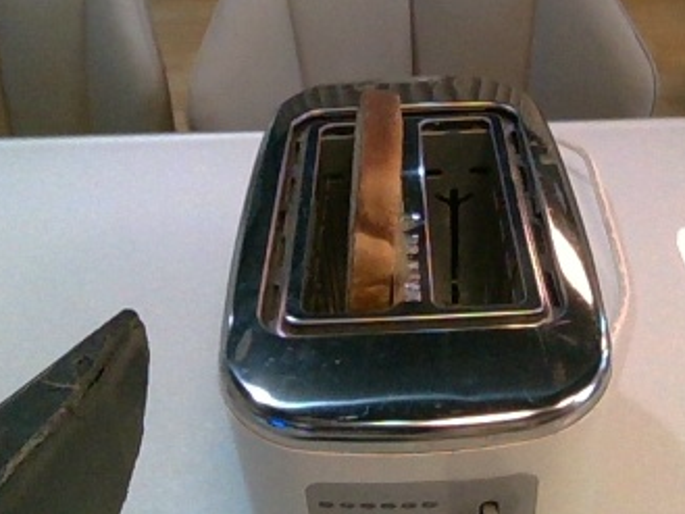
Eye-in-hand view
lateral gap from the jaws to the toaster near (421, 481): left: 7 mm
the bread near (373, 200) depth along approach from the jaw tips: 213 mm
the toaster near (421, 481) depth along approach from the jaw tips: 119 mm
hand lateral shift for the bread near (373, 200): left: 27 mm
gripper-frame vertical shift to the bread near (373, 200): down: 117 mm
